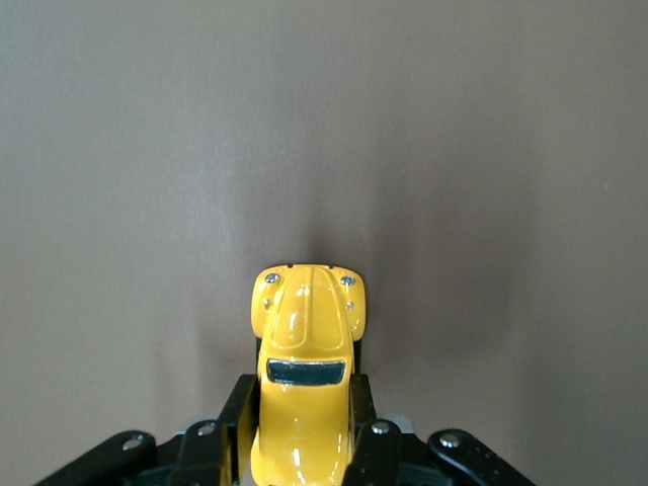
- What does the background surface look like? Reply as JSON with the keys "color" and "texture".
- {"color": "grey", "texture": "smooth and plain"}
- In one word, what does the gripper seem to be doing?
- Holding
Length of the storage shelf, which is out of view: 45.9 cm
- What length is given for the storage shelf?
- The storage shelf's length is given as 45.9 cm.
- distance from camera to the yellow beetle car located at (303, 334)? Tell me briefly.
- The yellow beetle car located at (303, 334) sits 15.1 cm from the camera.
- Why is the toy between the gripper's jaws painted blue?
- It isn't blue; the toy between the jaws is yellow.
